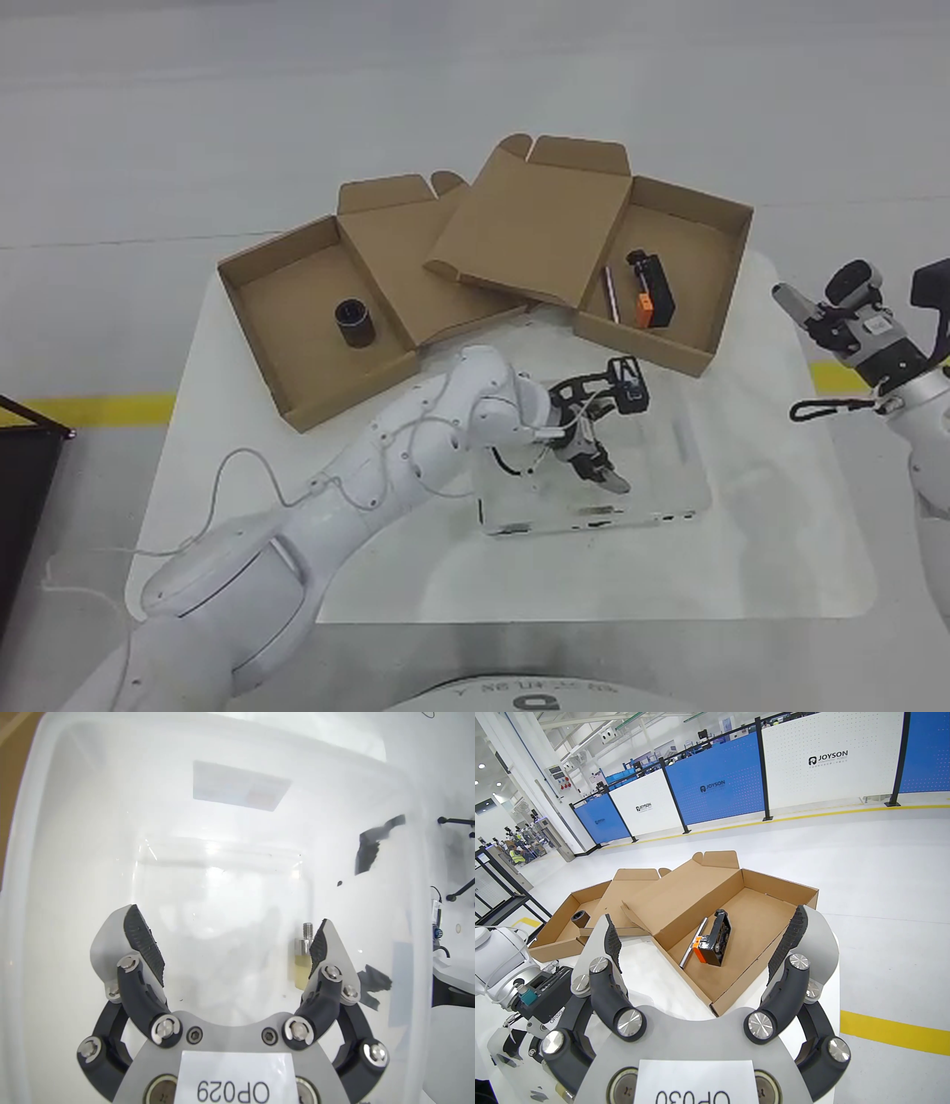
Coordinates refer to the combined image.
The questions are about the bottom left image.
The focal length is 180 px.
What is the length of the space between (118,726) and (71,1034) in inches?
11.32

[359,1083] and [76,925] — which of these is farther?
[76,925]

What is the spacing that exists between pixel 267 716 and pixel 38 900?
0.299m

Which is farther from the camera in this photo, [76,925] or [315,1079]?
[76,925]

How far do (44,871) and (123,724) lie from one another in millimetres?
156

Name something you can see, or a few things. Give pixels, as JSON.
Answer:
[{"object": "small bolt", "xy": [303, 953]}]

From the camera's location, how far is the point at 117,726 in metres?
0.153

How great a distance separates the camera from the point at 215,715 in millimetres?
176

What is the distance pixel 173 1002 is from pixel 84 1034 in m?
0.082

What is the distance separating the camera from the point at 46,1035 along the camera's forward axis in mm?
133

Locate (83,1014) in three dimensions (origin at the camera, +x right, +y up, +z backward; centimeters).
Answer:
(-12.9, -9.2, -14.7)

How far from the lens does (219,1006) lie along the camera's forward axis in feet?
0.566

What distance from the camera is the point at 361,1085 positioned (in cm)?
6.7

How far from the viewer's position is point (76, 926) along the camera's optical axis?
149 mm

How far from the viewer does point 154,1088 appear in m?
0.062

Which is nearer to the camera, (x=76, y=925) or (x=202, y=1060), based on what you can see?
(x=202, y=1060)

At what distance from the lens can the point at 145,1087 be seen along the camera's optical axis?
62mm

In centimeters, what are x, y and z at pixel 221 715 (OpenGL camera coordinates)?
(-0.9, 21.1, -17.7)
